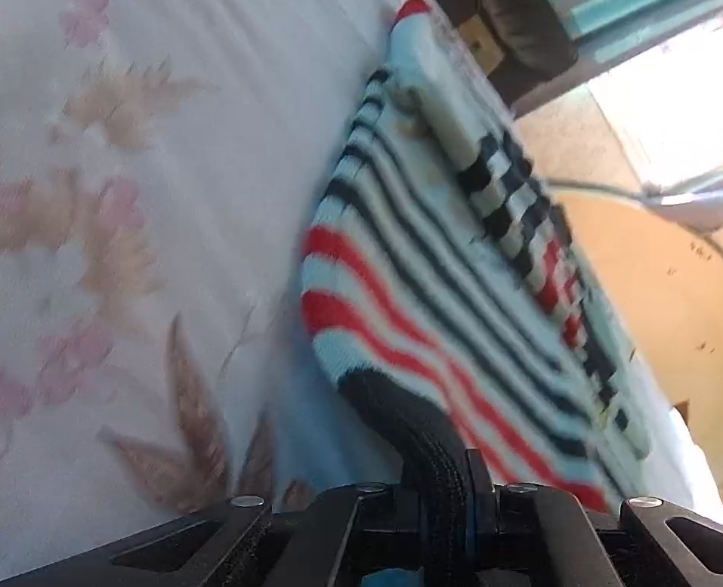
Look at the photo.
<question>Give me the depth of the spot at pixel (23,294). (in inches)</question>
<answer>Around 3.8 inches.</answer>
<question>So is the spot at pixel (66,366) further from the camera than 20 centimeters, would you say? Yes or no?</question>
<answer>No.</answer>
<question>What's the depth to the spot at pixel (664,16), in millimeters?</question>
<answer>Around 1401 millimeters.</answer>
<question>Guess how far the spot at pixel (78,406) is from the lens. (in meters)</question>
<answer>Around 0.098 meters.</answer>
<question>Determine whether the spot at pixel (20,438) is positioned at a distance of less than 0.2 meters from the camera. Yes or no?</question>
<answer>Yes.</answer>
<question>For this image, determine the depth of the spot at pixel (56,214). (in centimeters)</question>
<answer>Around 11.0 centimeters.</answer>
